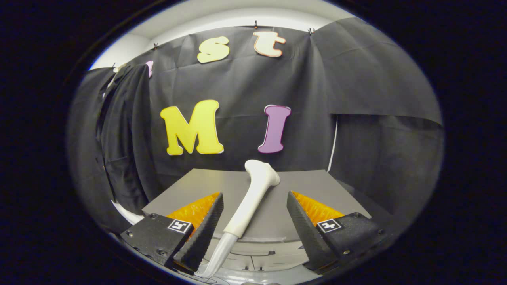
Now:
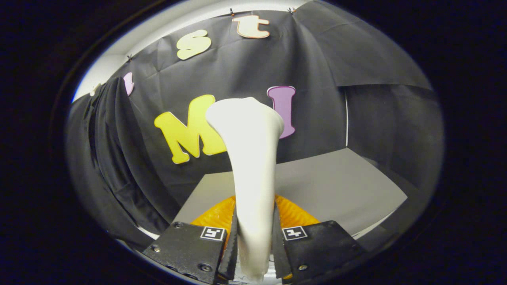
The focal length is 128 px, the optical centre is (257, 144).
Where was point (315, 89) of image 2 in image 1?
[309, 112]
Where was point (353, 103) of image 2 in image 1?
[343, 130]
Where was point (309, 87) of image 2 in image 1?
[304, 110]
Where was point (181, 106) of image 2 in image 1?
[188, 105]
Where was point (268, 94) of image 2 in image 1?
[265, 111]
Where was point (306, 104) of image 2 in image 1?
[298, 125]
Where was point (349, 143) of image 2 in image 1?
[331, 168]
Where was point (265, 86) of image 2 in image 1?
[265, 103]
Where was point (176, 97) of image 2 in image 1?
[186, 95]
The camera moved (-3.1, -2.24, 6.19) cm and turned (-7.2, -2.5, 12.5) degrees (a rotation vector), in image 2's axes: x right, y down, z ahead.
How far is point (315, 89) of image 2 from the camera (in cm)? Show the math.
Same point in image 1: (309, 112)
Lens distortion: too large to triangulate
Depth by eye: about 50.3 cm
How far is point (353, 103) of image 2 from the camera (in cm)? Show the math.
Same point in image 1: (343, 130)
Lens distortion: too large to triangulate
Depth by eye: about 45.2 cm
